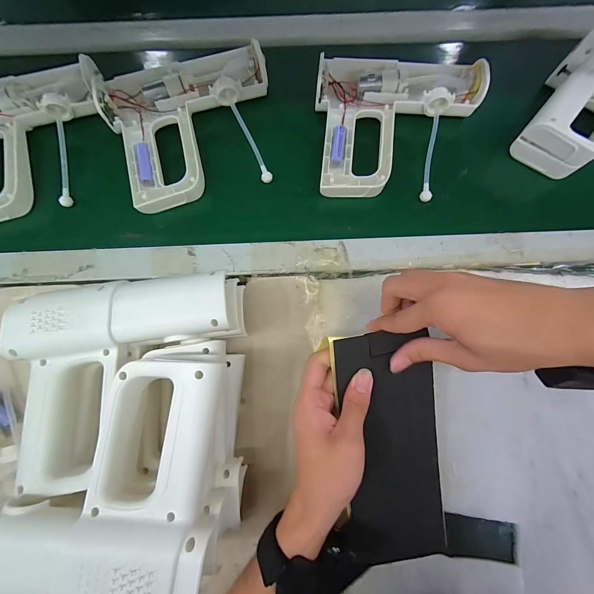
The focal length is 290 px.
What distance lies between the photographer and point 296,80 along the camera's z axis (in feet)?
1.35

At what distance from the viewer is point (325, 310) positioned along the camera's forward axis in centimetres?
34.5

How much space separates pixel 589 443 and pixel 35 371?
0.58m

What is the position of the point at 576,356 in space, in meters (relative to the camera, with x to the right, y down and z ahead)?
(0.171, 0.036, 0.178)

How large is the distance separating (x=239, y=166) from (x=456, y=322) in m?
0.33

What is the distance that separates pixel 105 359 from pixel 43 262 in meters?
0.19

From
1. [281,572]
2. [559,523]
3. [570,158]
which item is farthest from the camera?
[570,158]

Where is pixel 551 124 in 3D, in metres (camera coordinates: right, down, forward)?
(0.296, -0.201, 0.339)

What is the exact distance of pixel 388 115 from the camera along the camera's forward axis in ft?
1.22

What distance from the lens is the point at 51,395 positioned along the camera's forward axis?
26.3cm

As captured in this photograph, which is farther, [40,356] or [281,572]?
[40,356]

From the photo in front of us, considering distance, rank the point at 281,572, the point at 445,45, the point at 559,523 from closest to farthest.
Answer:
the point at 281,572 < the point at 559,523 < the point at 445,45

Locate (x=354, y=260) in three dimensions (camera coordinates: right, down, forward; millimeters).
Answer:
(71, -46, 361)

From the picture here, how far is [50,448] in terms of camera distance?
255mm

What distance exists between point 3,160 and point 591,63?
0.75m

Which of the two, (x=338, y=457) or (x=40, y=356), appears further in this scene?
(x=40, y=356)

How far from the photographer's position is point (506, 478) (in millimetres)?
323

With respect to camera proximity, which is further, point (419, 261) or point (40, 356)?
point (419, 261)

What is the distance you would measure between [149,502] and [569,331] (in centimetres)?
31.4

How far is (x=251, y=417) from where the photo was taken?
1.118ft

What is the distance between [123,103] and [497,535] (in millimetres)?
678

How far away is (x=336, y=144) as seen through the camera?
366 millimetres

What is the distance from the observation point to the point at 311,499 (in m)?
0.23
